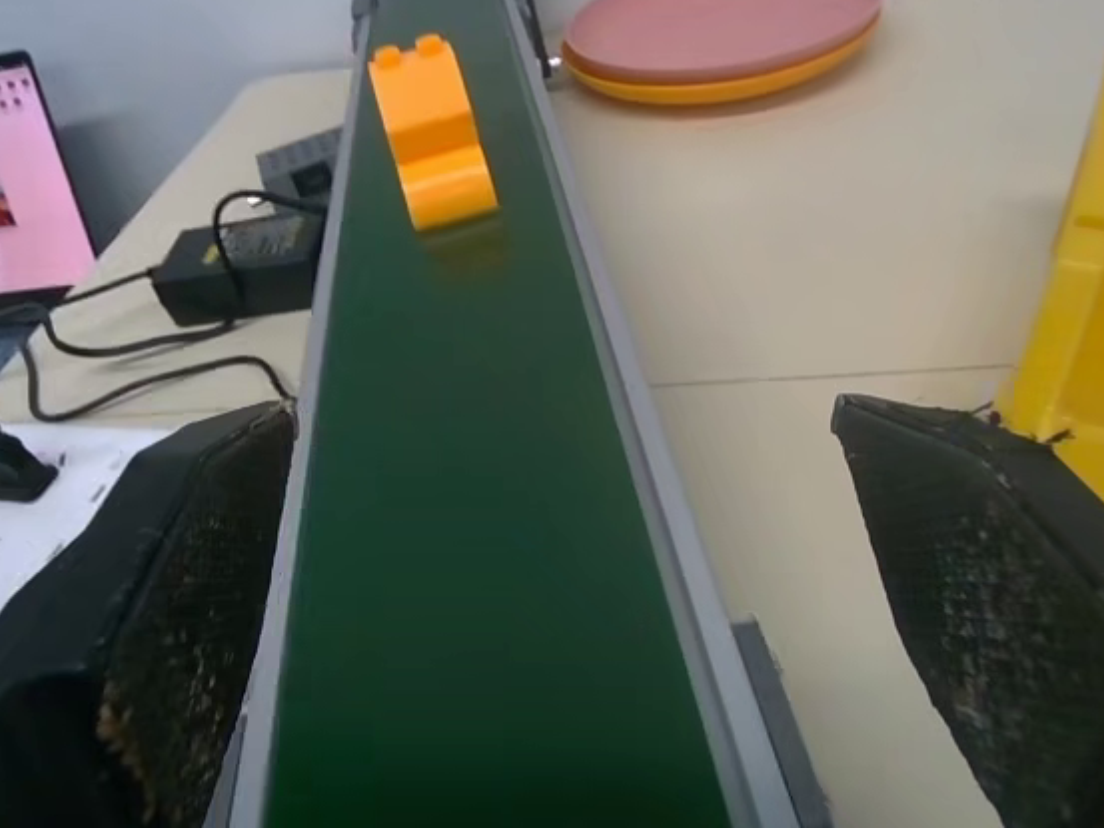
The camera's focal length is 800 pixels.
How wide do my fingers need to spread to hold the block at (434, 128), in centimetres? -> 3.2 centimetres
